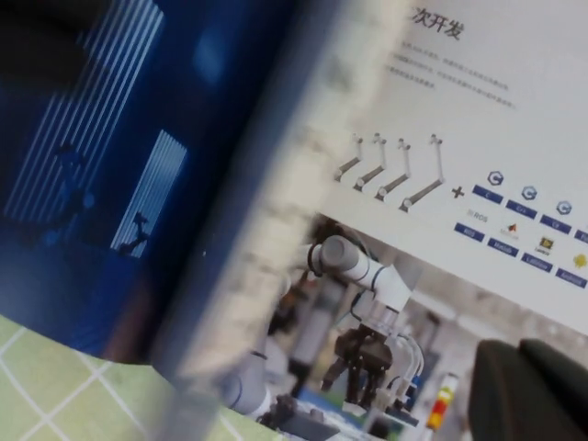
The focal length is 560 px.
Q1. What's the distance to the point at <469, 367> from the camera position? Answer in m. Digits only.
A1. 0.317

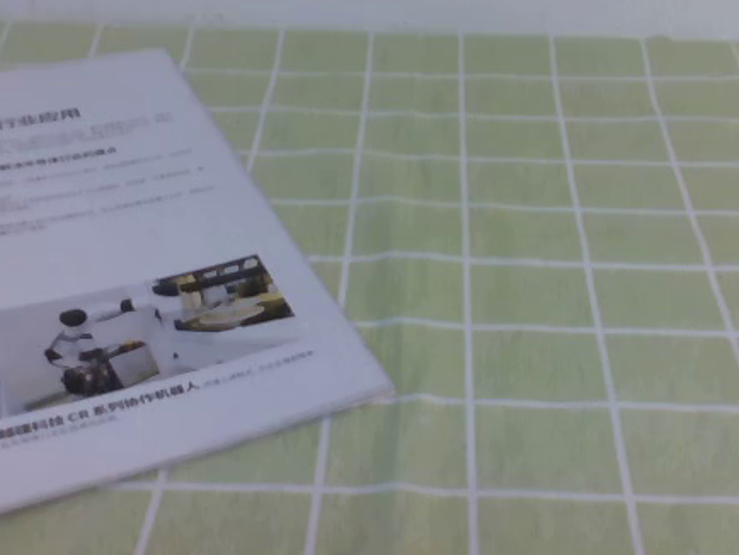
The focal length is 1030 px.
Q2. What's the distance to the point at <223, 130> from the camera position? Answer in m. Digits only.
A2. 0.495

